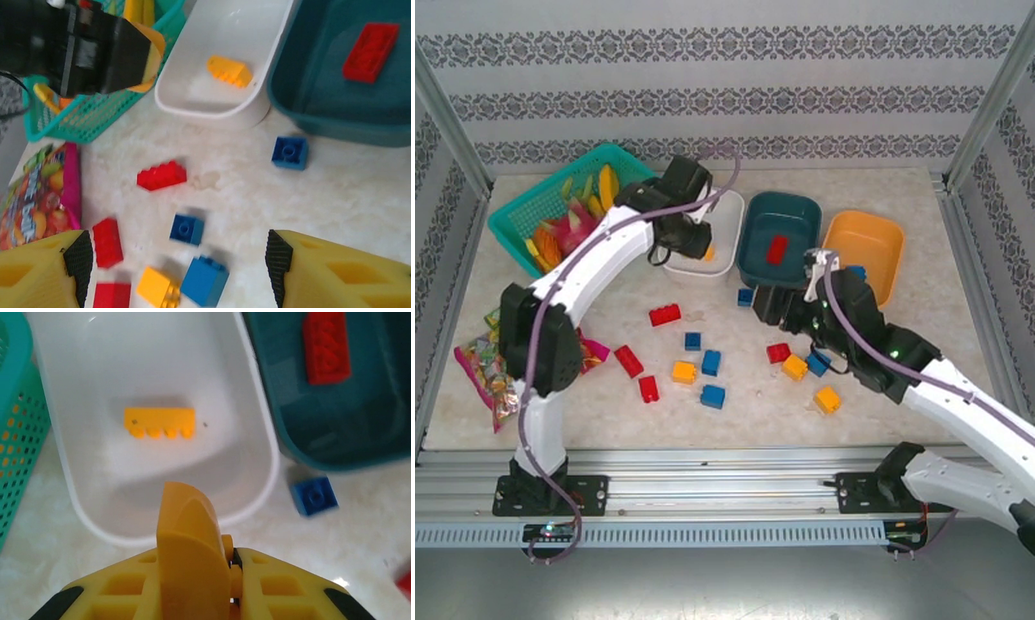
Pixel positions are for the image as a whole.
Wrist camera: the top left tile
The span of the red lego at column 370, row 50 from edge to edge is 37 millimetres.
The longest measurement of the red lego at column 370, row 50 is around 70 millimetres.
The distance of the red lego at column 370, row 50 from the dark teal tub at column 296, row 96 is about 90 millimetres.
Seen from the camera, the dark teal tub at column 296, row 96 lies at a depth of 354 millimetres.
